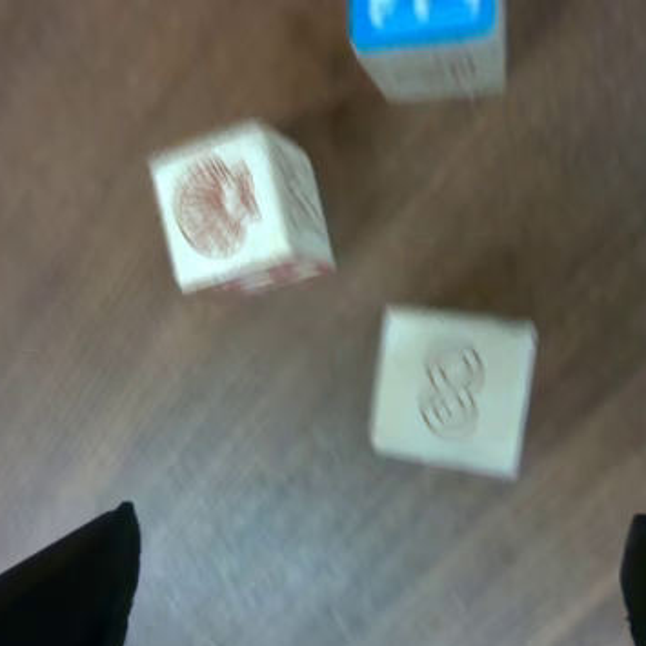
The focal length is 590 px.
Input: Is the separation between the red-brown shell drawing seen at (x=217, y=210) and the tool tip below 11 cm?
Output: yep
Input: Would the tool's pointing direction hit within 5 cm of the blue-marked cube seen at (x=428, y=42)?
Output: nope
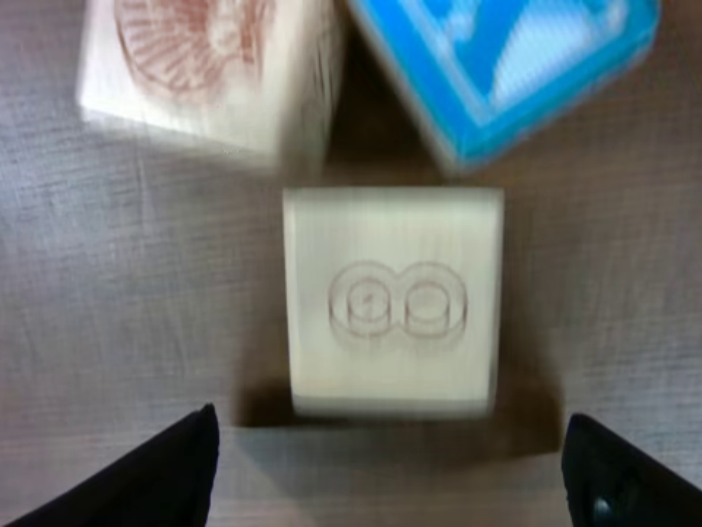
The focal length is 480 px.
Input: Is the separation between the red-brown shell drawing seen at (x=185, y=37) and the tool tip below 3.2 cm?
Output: nope
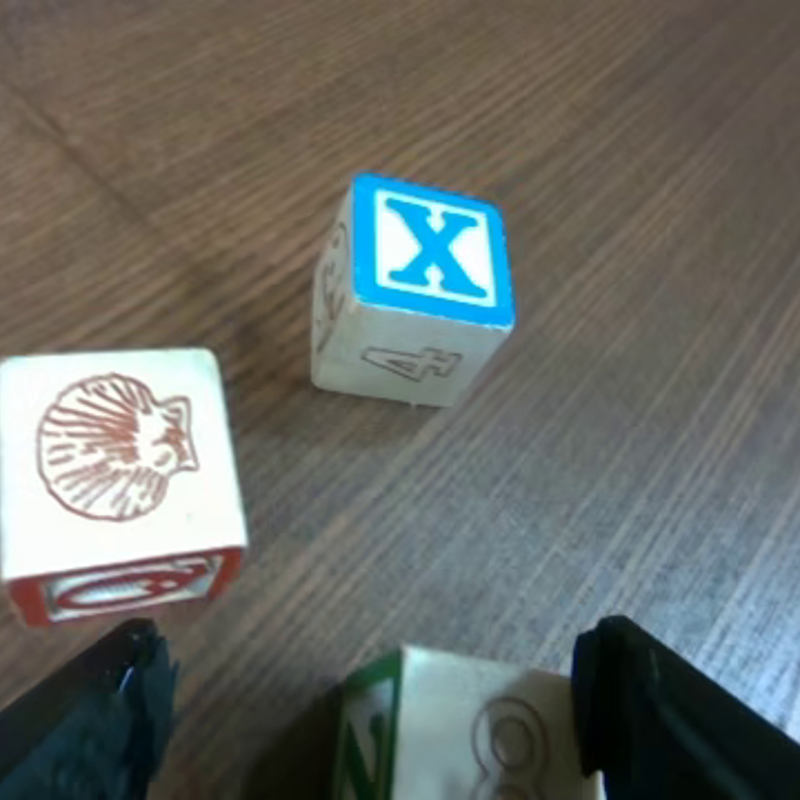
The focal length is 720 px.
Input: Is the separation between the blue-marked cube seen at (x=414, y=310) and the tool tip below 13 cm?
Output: yep
